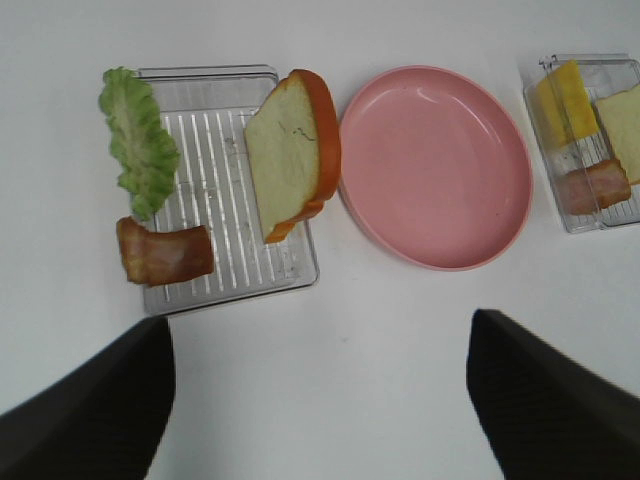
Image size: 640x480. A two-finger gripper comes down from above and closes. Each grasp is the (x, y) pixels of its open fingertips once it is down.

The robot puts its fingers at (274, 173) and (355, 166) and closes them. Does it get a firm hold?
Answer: Yes

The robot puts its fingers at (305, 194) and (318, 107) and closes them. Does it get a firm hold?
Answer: No

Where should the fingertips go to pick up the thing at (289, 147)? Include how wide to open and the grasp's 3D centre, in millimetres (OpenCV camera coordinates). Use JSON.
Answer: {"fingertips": [[261, 94], [353, 158]], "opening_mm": 81, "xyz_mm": [-7, -66, 358]}

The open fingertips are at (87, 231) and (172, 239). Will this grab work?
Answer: Yes

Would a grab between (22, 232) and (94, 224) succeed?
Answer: No

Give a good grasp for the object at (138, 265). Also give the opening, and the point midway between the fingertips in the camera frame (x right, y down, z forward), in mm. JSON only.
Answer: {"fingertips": [[103, 256], [159, 251]], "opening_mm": 36, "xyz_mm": [-130, 25, 347]}

